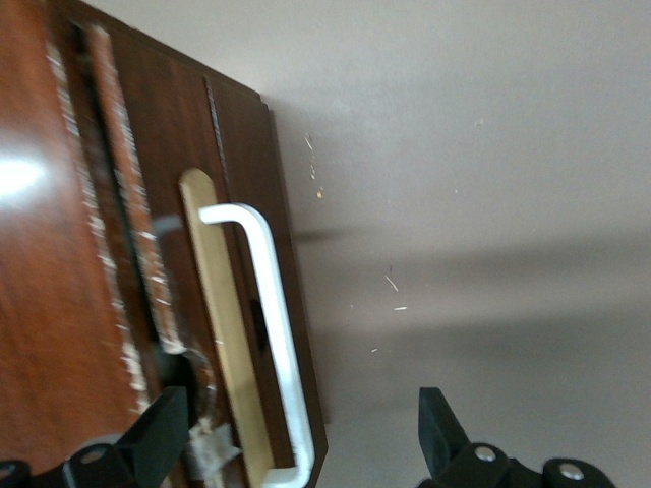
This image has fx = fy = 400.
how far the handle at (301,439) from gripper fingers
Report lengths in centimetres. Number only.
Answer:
7
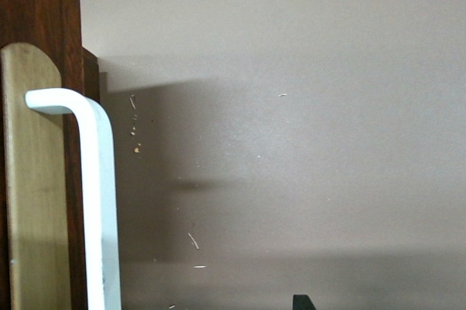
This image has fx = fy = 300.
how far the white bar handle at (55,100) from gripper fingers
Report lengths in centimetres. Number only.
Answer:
12
